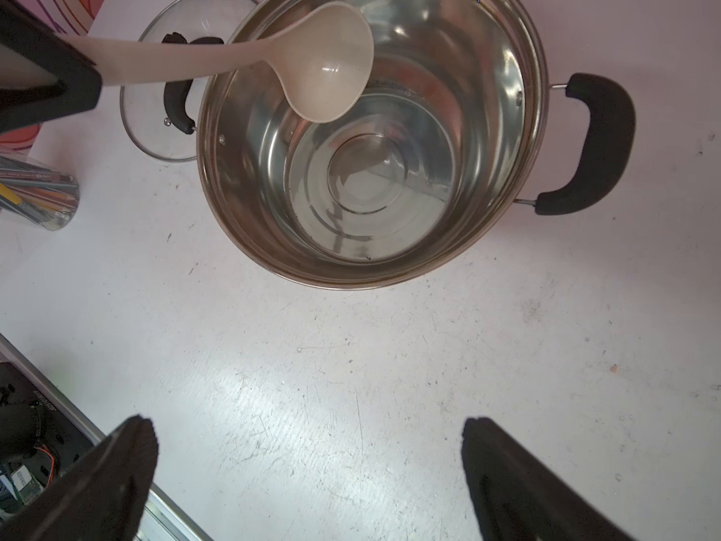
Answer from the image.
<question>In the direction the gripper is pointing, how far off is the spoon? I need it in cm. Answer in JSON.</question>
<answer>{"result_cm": 26.5}</answer>
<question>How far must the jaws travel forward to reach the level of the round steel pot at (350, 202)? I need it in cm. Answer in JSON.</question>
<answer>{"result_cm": 28.3}</answer>
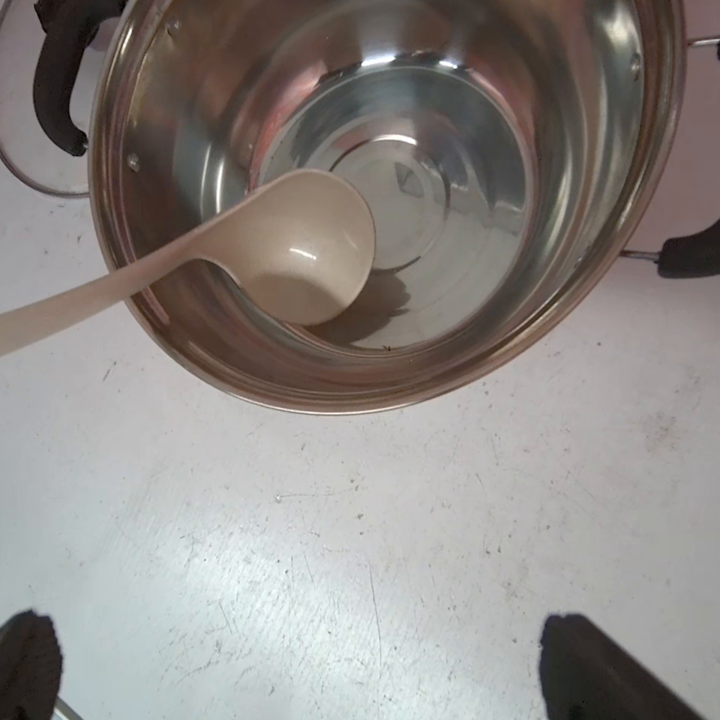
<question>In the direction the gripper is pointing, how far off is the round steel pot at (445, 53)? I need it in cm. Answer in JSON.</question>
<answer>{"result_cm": 29.3}</answer>
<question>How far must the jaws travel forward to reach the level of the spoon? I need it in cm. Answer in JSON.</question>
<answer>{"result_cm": 21.2}</answer>
